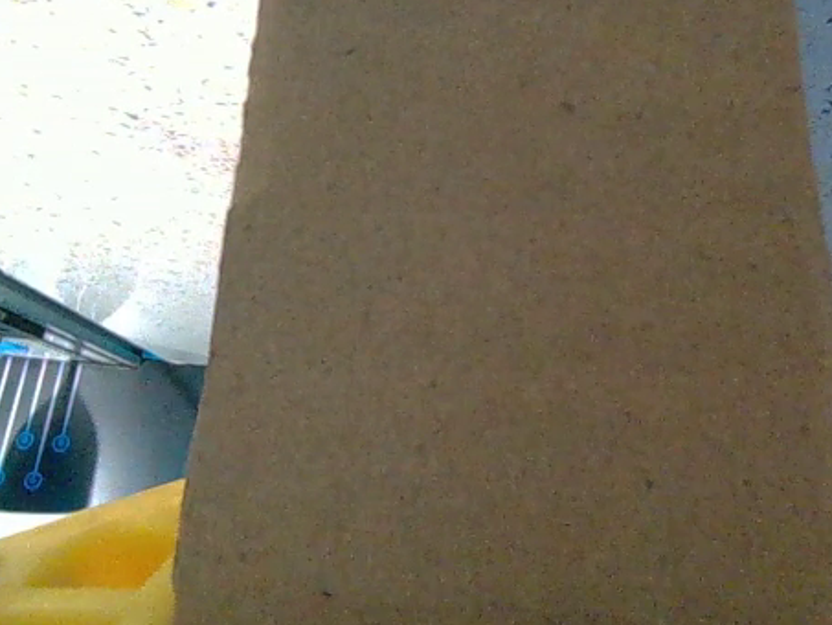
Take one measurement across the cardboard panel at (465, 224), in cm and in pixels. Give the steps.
Real span ≈ 4.8 cm
Opposite edges: (226, 224), (821, 224)
Span in pixels = 821 - 226 = 595 px
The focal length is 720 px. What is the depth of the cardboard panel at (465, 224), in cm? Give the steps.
Depth = focal length × real span / span in pixels = 720 × 4.8 / 595 = 5.8 cm
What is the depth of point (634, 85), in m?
0.061
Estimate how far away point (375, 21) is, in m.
0.064
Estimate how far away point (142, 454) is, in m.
0.764
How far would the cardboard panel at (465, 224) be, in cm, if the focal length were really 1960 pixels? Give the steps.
Depth = focal length × real span / span in pixels = 1960 × 4.8 / 595 = 15.8 cm
